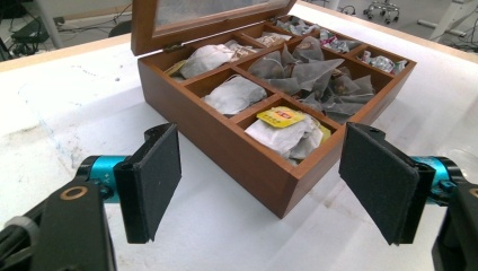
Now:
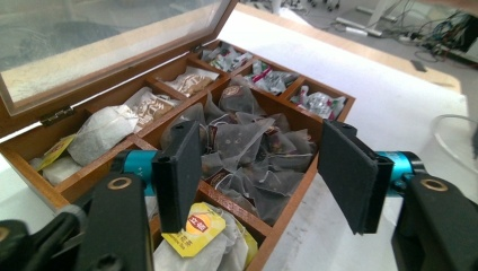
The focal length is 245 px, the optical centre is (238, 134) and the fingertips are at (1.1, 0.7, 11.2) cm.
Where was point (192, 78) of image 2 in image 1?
[269, 37]
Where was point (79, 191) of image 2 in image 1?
[193, 89]
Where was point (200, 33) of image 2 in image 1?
[276, 4]
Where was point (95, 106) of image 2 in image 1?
[198, 45]
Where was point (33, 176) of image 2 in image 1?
[165, 77]
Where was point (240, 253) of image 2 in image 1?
[316, 137]
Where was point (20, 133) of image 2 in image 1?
[151, 54]
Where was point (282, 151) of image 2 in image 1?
[346, 92]
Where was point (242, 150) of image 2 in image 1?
[315, 78]
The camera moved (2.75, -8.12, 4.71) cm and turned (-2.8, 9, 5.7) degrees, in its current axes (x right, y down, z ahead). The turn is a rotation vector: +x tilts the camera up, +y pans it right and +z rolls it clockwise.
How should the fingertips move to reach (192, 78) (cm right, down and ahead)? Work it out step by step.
In image 1: (269, 37)
Lens distortion: small
Corrected for the turn = (269, 37) rotated by (2.8, -9, -5.7) degrees = (220, 23)
Parallax in y = 23 - 78 = -55 px
Pixels from centre = 23 - 134 = -111 px
Depth = (focal length * move down - pixels from centre * move ahead) / parallax = (245 * (-8.12) - (-111) * 4.71) / (-55) = (-1989.4 - (-522.81)) / (-55) = -1466.59 / (-55) = 26.7 cm
Right of the camera = (x - centre x) * depth / focal length = (192 - 238) * 26.7 / 245 = -5.0 cm
Down from the camera = (y - centre y) * depth / focal length = (78 - 134) * 26.7 / 245 = -6.1 cm
From the fingertips = (right, down, depth) - fingertips = (-5.0, -6.1, 26.7) - (1.1, 0.7, 11.2) = (-6.1, -6.8, 15.5) cm
Would the fingertips close on that exact spot? no
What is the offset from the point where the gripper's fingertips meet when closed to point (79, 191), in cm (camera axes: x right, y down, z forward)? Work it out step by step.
In image 1: (193, 89)
Lens distortion: small
Corrected for the turn = (193, 89) rotated by (2.8, -9, -5.7) degrees = (146, 81)
Parallax in y = 81 - 191 = -110 px
Pixels from centre = 81 - 134 = -53 px
Depth = (focal length * move down - pixels from centre * move ahead) / parallax = (245 * (-8.12) - (-53) * 4.71) / (-110) = (-1989.4 - (-249.63)) / (-110) = -1739.77 / (-110) = 15.8 cm
Right of the camera = (x - centre x) * depth / focal length = (79 - 238) * 15.8 / 245 = -10.3 cm
Down from the camera = (y - centre y) * depth / focal length = (191 - 134) * 15.8 / 245 = 3.7 cm
From the fingertips = (right, down, depth) - fingertips = (-10.3, 3.7, 15.8) - (1.1, 0.7, 11.2) = (-11.4, 3.0, 4.6) cm
Would the fingertips close on that exact spot? no
